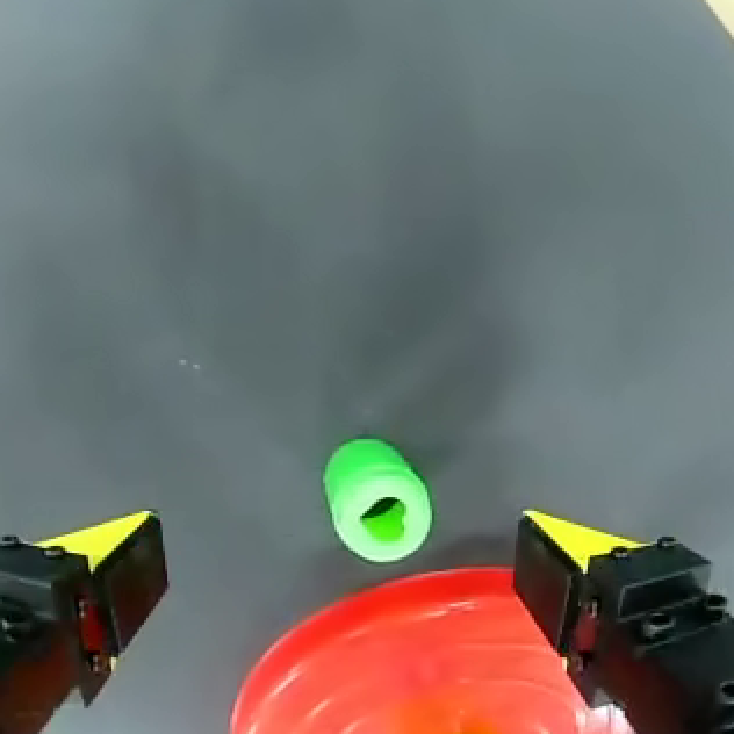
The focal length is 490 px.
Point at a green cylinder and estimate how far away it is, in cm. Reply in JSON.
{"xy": [377, 498], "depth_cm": 11.0}
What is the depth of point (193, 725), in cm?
14.8
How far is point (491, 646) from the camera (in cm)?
13.5
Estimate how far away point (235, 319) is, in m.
0.16
